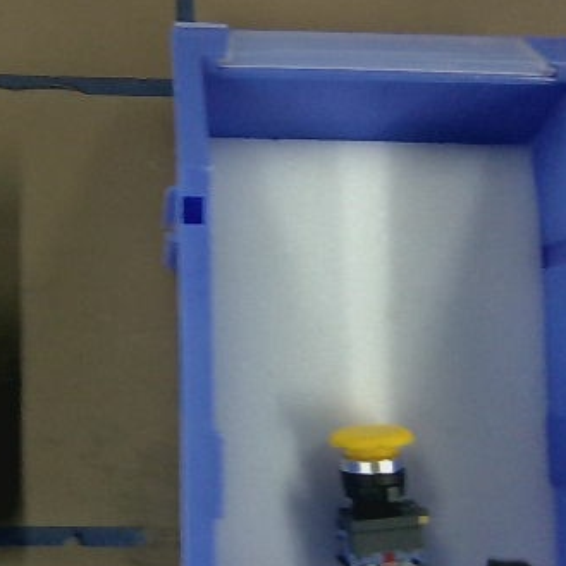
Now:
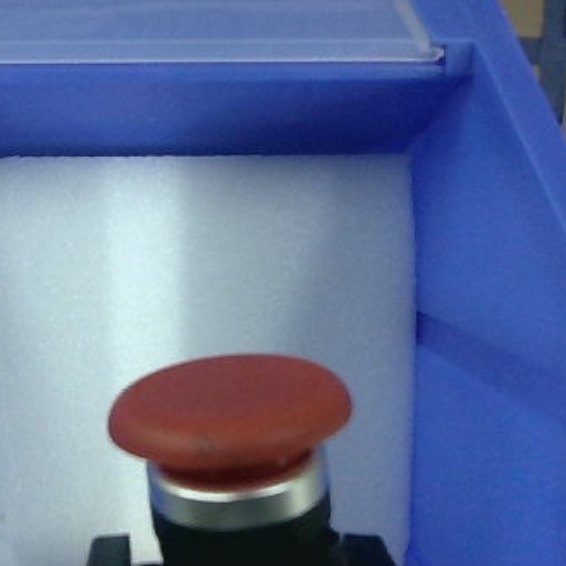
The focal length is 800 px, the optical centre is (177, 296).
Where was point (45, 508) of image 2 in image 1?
[297, 372]
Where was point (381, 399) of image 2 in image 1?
[523, 304]
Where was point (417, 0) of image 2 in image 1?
[535, 45]
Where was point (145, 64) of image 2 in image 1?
[384, 69]
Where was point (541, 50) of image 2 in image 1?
out of view
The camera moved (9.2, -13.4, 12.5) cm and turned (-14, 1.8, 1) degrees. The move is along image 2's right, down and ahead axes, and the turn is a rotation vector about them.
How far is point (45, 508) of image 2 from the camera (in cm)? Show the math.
In image 1: (297, 372)
Lens distortion: small
Corrected for the turn = (297, 372) rotated by (14, -1.8, -1) degrees = (272, 174)
Shift in y = 174 - 508 = -334 px
Pixels from centre = 174 - 296 = -122 px
Depth = (focal length * move down - pixels from centre * move ahead) / shift = (800 * (-13.4) - (-122) * 12.5) / (-334) = (-10720 - (-1525)) / (-334) = -9195 / (-334) = 27.5 cm
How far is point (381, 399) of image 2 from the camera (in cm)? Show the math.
In image 1: (523, 304)
Lens distortion: small
Corrected for the turn = (523, 304) rotated by (14, -1.8, -1) degrees = (501, 100)
Shift in y = 100 - 399 = -299 px
Pixels from centre = 100 - 296 = -196 px
Depth = (focal length * move down - pixels from centre * move ahead) / shift = (800 * (-13.4) - (-196) * 12.5) / (-299) = (-10720 - (-2450)) / (-299) = -8270 / (-299) = 27.7 cm
